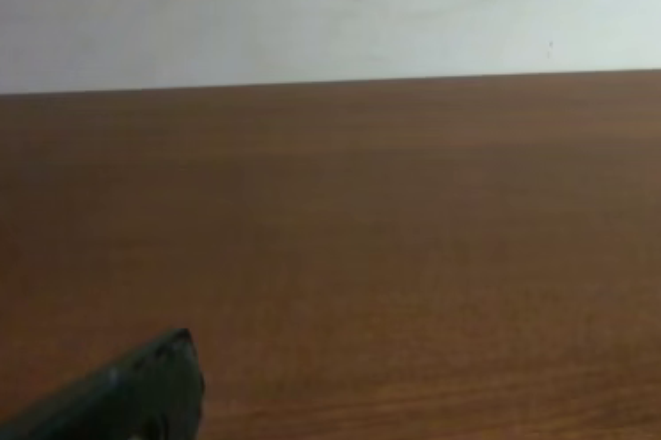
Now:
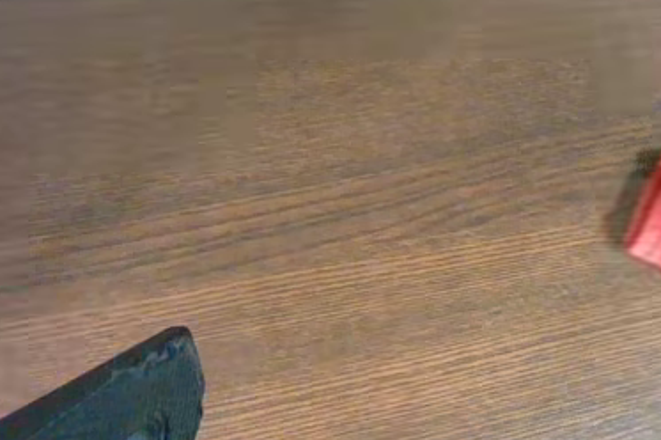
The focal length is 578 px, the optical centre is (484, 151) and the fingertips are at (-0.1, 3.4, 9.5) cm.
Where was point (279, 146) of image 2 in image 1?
[446, 342]
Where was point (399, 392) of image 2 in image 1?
out of view
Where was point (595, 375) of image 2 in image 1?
out of view
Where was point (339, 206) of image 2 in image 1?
[500, 396]
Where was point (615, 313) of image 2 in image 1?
out of view
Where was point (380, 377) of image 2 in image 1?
out of view
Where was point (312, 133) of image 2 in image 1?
[477, 334]
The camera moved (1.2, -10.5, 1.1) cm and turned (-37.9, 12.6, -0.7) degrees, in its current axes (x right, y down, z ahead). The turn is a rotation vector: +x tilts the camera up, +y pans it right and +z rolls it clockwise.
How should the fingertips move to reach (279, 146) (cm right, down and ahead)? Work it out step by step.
In image 1: (446, 342)
Lens distortion: small
Corrected for the turn = (446, 342) rotated by (37.9, -12.6, 0.7) degrees = (309, -58)
Shift in y = -58 - 146 = -204 px
Pixels from centre = -58 - 151 = -209 px
Depth = (focal length * move down - pixels from centre * move ahead) / shift = (578 * (-10.5) - (-209) * 1.1) / (-204) = (-6069 - (-229.9)) / (-204) = -5839.1 / (-204) = 28.6 cm
Right of the camera = (x - centre x) * depth / focal length = (279 - 484) * 28.6 / 578 = -10.1 cm
Down from the camera = (y - centre y) * depth / focal length = (146 - 151) * 28.6 / 578 = -0.2 cm
From the fingertips = (right, down, depth) - fingertips = (-10.1, -0.2, 28.6) - (-0.1, 3.4, 9.5) = (-10.0, -3.6, 19.1) cm
Between the fingers? no
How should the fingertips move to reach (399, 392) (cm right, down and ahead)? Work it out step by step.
In image 1: out of view, so can't triangulate
Depth by eye ≈ 25.3 cm
Right of the camera = (x - centre x) * depth / focal length = (399 - 484) * 25.3 / 578 = -3.7 cm
Down from the camera = (y - centre y) * depth / focal length = (392 - 151) * 25.3 / 578 = 10.5 cm
From the fingertips = (right, down, depth) - fingertips = (-3.7, 10.5, 25.3) - (-0.1, 3.4, 9.5) = (-3.6, 7.1, 15.8) cm
Between the fingers? no
